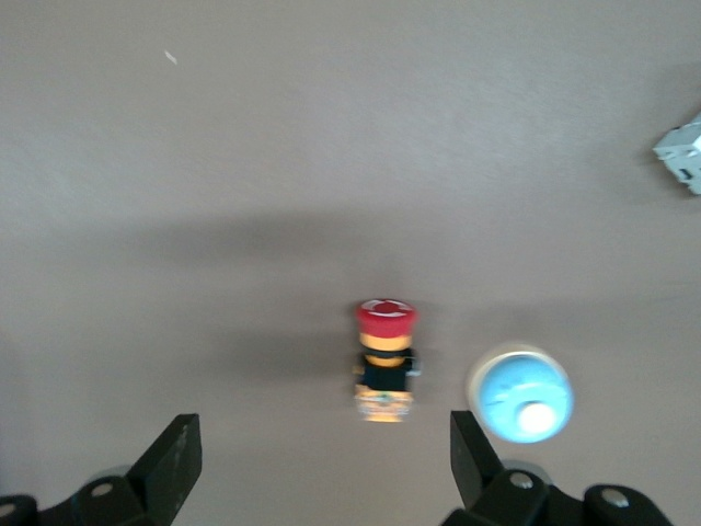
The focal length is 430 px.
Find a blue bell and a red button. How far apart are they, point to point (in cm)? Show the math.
Blue bell: pixel (523, 396), depth ≈ 26.5 cm
Red button: pixel (386, 359), depth ≈ 27.5 cm
Difference in the image plane ≈ 8.8 cm
Depth difference = 27.5 − 26.5 = 1.0 cm
Total distance = √(difference in the image plane² + depth difference²) = √(8.8² + 1.0²) = 8.9 cm
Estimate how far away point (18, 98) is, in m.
0.278
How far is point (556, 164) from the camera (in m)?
0.271
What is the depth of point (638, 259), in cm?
28.0
